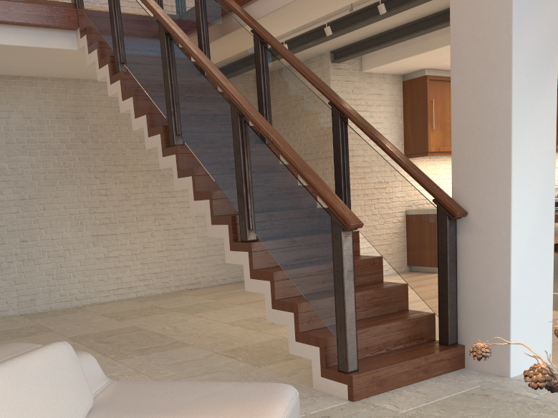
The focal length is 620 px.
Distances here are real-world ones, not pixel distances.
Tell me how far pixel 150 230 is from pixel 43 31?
2977mm

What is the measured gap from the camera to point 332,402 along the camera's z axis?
356 centimetres

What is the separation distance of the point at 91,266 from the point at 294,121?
161 inches

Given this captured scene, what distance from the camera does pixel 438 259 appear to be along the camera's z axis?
4.16 m

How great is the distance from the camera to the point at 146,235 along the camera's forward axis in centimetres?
868

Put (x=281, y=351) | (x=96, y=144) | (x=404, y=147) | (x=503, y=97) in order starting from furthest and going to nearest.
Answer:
(x=404, y=147) → (x=96, y=144) → (x=281, y=351) → (x=503, y=97)

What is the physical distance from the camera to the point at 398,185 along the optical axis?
448cm

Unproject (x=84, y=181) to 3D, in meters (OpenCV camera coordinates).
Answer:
(-2.52, -0.35, 8.23)

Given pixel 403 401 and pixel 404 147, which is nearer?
pixel 403 401

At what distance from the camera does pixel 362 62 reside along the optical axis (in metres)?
8.91

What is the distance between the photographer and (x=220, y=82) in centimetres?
455

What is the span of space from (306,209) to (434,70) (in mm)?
5886

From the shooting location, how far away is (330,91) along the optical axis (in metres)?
5.05

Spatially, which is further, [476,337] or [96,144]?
[96,144]

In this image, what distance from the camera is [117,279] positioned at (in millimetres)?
8416

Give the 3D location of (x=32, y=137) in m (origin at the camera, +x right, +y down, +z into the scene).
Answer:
(-3.03, -0.86, 7.90)

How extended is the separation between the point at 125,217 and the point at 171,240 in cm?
74

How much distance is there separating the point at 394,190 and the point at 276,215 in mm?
921

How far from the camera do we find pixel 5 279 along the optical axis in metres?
7.60

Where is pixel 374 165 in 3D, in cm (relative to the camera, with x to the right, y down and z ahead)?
(69, -30, 467)

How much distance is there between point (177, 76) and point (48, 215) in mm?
3657

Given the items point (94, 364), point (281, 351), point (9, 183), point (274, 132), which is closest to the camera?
point (94, 364)

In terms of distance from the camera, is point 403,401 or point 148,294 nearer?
point 403,401
